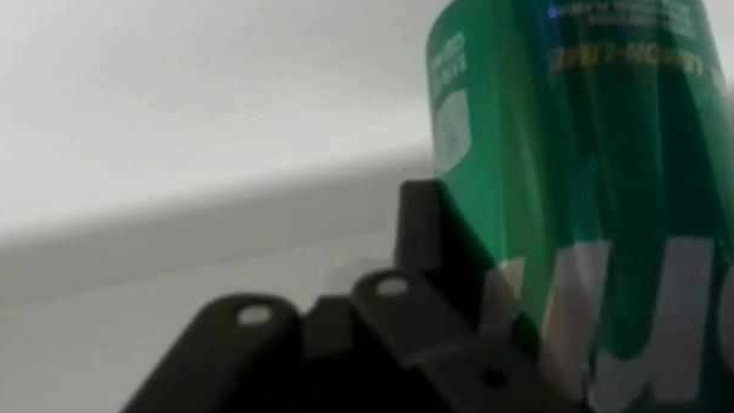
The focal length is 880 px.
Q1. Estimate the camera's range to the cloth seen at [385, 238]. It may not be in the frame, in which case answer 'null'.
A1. null

Q2. Do you see a can anywhere?
A2. Yes.

